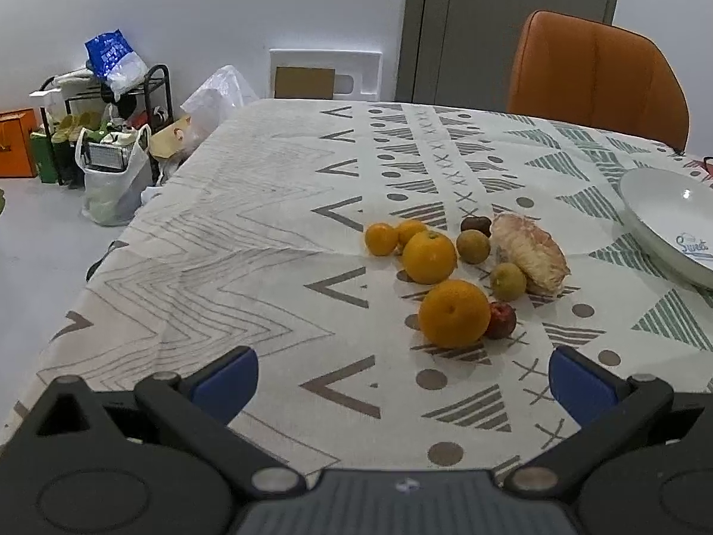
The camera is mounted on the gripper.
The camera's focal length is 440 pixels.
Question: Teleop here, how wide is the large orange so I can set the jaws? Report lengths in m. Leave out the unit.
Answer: 0.043

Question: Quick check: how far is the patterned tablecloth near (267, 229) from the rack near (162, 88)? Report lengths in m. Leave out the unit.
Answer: 1.725

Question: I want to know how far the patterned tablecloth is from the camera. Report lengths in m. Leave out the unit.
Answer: 0.342

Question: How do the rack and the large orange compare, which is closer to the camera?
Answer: large orange

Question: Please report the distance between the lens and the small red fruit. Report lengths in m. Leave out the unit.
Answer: 0.274

